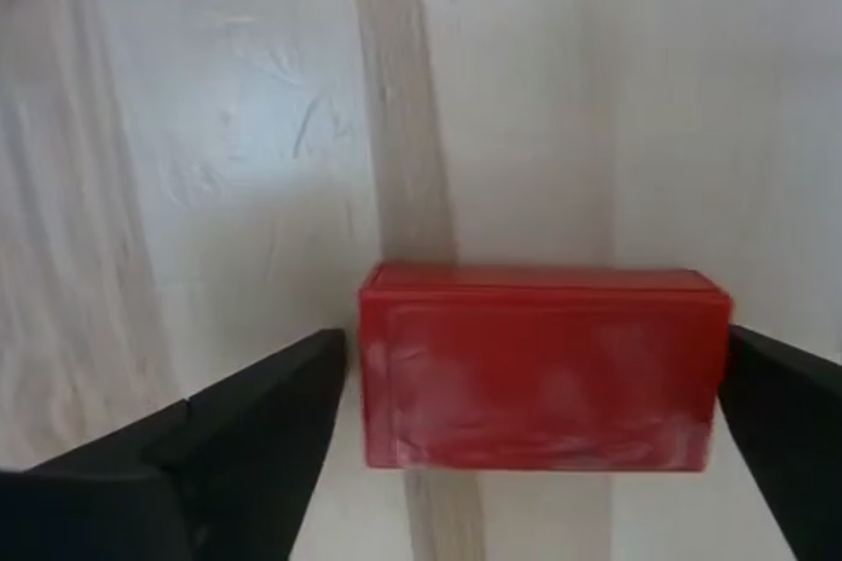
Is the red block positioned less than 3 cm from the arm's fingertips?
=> yes
